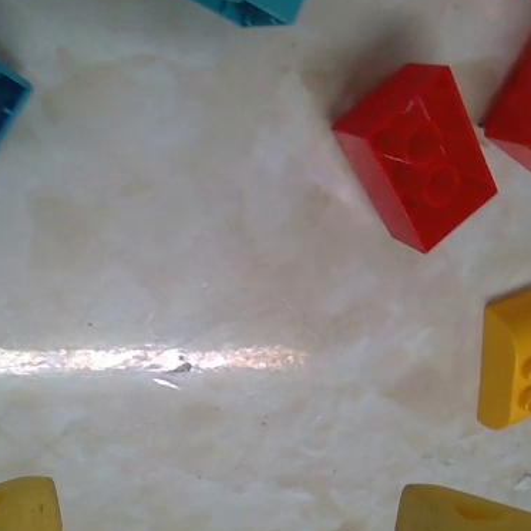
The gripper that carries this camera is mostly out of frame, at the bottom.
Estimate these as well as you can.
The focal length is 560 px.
The left-right offset of the red lego at (407,138) with respect to the end effector is 52 millimetres to the right.
Ignoring sideways offset, the red lego at (407,138) is ahead of the fingertips along the tool axis by 99 millimetres.
